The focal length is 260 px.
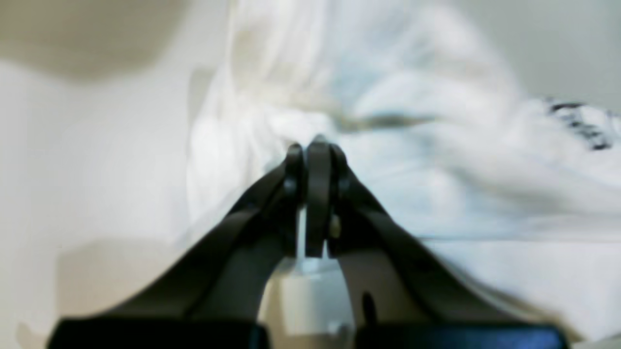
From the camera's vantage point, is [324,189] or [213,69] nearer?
[324,189]

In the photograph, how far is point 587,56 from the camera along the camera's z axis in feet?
0.778

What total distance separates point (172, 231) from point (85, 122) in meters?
0.072

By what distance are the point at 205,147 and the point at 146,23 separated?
3.13 inches

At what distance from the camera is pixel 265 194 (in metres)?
0.088

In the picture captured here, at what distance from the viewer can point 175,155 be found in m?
0.140

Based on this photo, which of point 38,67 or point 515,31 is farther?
point 515,31

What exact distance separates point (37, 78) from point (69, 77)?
0.014 metres

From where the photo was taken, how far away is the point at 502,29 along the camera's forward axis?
0.217 m

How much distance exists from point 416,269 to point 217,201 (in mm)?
109

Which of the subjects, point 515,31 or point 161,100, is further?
point 515,31

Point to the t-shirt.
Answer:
(437,120)

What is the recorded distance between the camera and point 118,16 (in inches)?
5.69

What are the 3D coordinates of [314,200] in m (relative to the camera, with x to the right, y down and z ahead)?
(0.000, 0.009, 0.096)

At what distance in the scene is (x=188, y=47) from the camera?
0.151m

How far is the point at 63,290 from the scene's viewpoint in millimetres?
119

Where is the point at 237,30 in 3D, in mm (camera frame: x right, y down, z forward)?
(-47, -88, 158)

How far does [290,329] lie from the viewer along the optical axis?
0.448 feet
